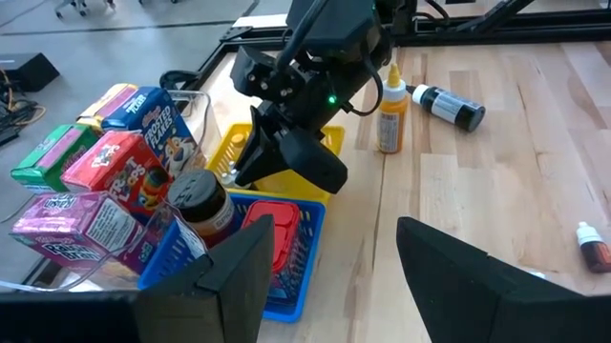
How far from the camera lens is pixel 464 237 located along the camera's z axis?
316 millimetres

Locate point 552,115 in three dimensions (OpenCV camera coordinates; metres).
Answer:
(0.323, -0.078, 0.405)

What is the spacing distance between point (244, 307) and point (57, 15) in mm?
5332

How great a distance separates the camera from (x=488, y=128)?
0.41 m

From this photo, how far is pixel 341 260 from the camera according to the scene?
0.32 metres

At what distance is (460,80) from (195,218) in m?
0.44

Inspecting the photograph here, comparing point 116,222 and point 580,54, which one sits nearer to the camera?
point 116,222

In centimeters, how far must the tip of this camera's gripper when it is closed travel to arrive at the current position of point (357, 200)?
26.2

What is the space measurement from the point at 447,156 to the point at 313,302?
0.793 feet

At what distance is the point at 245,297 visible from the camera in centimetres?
7.4

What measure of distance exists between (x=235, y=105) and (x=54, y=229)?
34.7 cm

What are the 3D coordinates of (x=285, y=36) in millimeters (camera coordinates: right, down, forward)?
(-46, -286, 640)

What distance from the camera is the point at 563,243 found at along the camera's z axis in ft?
0.97

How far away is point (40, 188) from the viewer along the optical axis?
0.981 feet

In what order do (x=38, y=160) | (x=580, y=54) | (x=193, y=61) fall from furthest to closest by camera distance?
(x=193, y=61), (x=580, y=54), (x=38, y=160)

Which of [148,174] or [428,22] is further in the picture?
[428,22]

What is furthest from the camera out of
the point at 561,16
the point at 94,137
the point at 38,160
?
the point at 561,16

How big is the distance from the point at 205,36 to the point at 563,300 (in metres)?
3.19

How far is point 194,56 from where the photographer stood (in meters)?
2.59

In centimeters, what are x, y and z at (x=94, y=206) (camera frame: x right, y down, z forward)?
(-17.3, 2.6, 24.8)

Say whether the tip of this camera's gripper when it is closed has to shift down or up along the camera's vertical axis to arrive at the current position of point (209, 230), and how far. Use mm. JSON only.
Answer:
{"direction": "down", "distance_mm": 30}

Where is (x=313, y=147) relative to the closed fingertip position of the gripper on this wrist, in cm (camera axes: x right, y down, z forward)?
(-0.6, -4.1, 14.2)

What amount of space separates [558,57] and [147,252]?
0.63 m

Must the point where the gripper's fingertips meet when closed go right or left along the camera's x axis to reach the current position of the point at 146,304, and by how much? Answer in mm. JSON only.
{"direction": "left", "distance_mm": 30}

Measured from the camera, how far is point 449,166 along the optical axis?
378 millimetres

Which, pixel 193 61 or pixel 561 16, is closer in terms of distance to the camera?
pixel 561 16

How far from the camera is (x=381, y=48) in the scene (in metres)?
0.28
